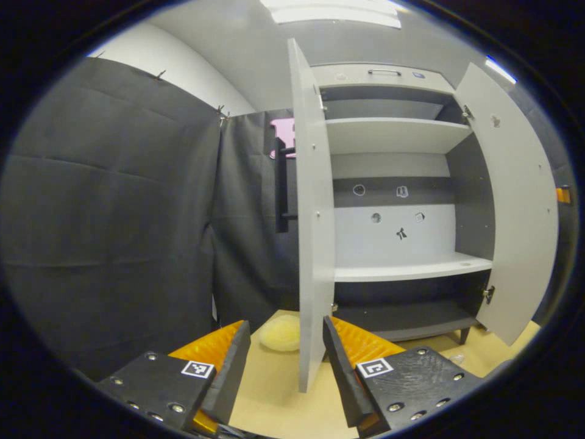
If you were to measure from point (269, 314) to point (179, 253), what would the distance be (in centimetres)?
61.0

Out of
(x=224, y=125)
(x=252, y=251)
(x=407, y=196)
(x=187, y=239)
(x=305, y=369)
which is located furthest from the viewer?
(x=224, y=125)

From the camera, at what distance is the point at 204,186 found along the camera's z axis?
98.5cm

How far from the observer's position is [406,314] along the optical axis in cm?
49.7

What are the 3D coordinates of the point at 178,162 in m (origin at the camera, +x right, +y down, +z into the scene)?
(-0.580, -0.335, 0.832)

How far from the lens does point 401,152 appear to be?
65.2 centimetres

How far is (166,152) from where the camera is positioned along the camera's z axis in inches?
29.93

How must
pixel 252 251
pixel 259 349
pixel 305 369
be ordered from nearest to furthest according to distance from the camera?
pixel 305 369 → pixel 259 349 → pixel 252 251

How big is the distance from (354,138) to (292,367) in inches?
33.78

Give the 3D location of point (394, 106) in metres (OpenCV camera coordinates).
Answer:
(0.390, -0.485, 0.541)

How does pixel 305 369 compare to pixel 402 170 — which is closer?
pixel 305 369

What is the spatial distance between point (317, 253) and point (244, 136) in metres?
1.137

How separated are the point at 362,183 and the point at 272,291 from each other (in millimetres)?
737

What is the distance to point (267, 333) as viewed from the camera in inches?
22.81

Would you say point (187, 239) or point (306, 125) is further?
point (187, 239)

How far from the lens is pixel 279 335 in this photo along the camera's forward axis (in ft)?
1.868

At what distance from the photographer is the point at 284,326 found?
0.611 metres

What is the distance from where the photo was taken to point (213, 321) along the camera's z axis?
34.81 inches

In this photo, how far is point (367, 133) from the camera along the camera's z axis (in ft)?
1.735

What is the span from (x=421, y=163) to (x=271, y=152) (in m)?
0.788

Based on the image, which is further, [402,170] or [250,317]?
[250,317]

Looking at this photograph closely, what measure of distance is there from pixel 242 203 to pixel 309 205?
857mm

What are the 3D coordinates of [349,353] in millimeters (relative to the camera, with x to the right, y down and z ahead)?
(34, 88, 84)
